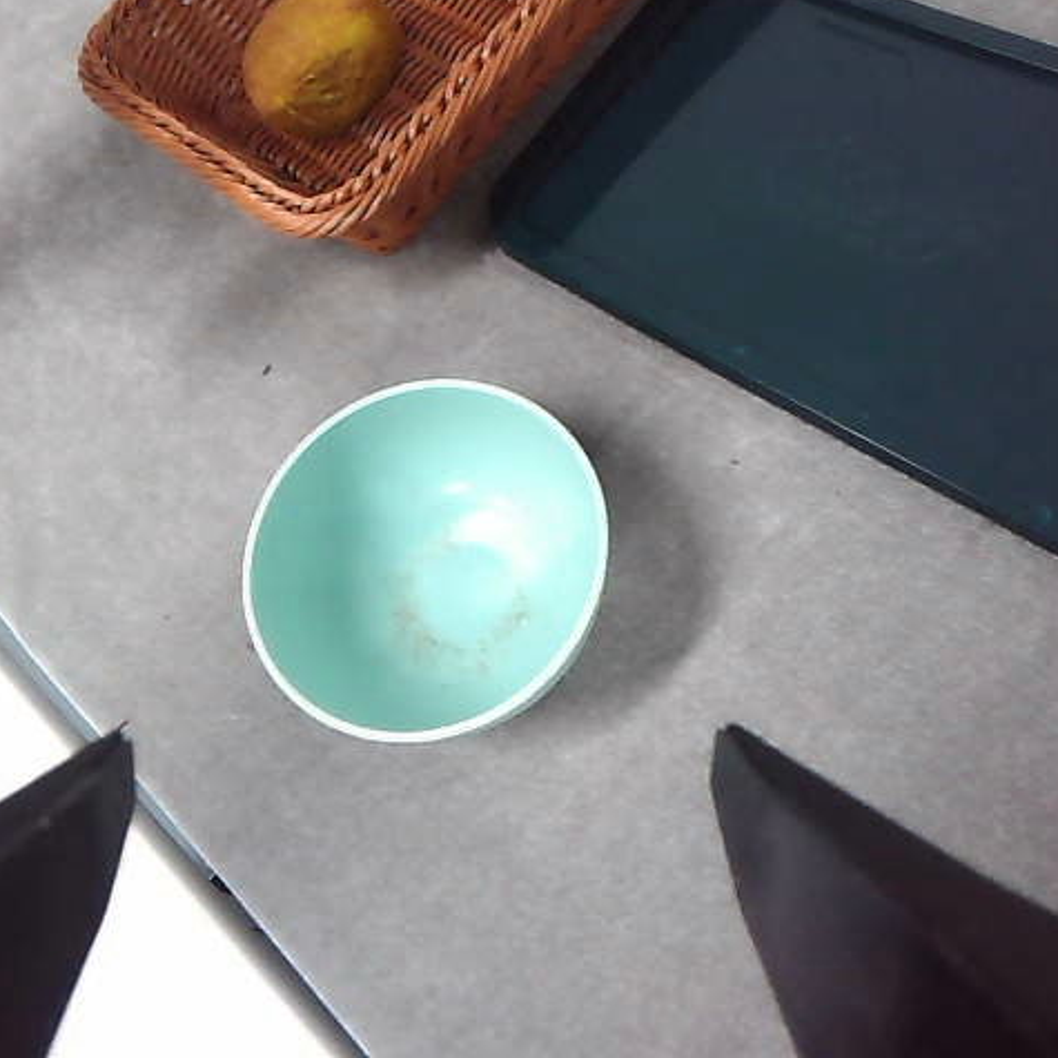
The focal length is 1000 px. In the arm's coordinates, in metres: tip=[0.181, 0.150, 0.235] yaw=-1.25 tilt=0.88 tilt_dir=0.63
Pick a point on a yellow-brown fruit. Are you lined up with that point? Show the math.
Yellow-brown fruit: at (324, 56)
Going straight down, the gripper lands at: (669, 912)
Offset right in the image: about -0.092 m
Offset up in the image: about 0.312 m
Image right, in the arm's axes = (cos(yaw), sin(yaw)) = (cos(-1.25), sin(-1.25)) = (0.315, -0.949)
Image up, in the arm's axes = (-sin(yaw), cos(yaw)) = (0.949, 0.315)
Move = offset right * image right + offset up * image up = -0.092 * (0.315, -0.949) + 0.312 * (0.949, 0.315) = (0.267, 0.186) m
Target = tip + move = (0.181, 0.150) + (0.267, 0.186) = (0.448, 0.336) m
Length of the move = sqrt(0.267^2 + 0.186^2) = 0.325 m
Lined up (within 0.02 m)? 0.325 >= 0.02, so no
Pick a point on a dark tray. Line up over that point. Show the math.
Dark tray: at (851, 255)
Going straight down, the gripper lands at: (669, 912)
Offset right in the image: about 0.088 m
Offset up in the image: about 0.213 m
Image right, in the arm's axes = (cos(yaw), sin(yaw)) = (cos(-1.25), sin(-1.25)) = (0.315, -0.949)
Image up, in the arm's axes = (-sin(yaw), cos(yaw)) = (0.949, 0.315)
Move = offset right * image right + offset up * image up = 0.088 * (0.315, -0.949) + 0.213 * (0.949, 0.315) = (0.230, -0.016) m
Target = tip + move = (0.181, 0.150) + (0.230, -0.016) = (0.411, 0.134) m
Length of the move = sqrt(0.230^2 + (-0.016)^2) = 0.231 m
Lined up to begin with (within 0.02 m)? 0.231 >= 0.02, so no
